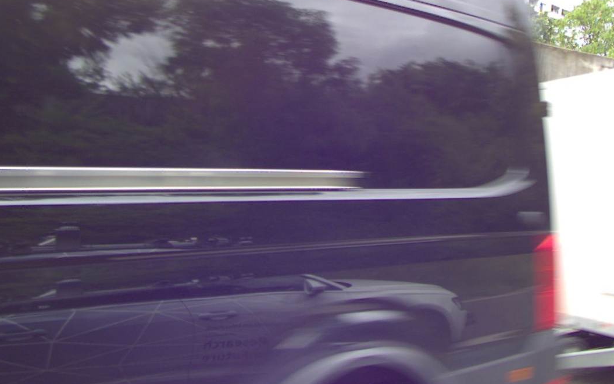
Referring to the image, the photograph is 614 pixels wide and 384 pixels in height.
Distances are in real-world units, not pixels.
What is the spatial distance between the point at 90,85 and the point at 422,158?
1.21m

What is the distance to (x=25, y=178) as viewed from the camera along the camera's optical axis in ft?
5.05

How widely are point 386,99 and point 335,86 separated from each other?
0.84ft

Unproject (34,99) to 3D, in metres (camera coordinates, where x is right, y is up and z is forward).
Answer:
(-0.72, 0.23, 1.56)

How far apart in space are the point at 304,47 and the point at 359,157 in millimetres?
406

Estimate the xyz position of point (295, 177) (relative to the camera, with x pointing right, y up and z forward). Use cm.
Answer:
(-4, 5, 194)

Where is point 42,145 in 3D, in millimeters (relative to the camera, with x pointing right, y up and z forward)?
(-710, 119, 1577)

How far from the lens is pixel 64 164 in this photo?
165cm

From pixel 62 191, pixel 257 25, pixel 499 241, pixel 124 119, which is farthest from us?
pixel 499 241

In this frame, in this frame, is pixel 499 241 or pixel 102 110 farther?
pixel 499 241

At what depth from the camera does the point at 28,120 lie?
4.97ft

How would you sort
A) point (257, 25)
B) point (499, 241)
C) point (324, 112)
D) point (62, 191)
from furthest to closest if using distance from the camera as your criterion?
point (499, 241), point (324, 112), point (257, 25), point (62, 191)

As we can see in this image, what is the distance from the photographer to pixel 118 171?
168 centimetres

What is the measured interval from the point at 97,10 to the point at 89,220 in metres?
0.58

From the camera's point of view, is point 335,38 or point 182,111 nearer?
point 182,111

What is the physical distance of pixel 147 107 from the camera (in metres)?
1.71

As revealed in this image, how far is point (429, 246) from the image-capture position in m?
2.22

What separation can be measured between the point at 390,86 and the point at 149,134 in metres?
0.84

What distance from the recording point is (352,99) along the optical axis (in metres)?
2.05

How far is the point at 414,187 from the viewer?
216cm

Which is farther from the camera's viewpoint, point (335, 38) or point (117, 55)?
point (335, 38)

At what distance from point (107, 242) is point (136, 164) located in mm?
236

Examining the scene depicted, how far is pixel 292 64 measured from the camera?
2.00 metres
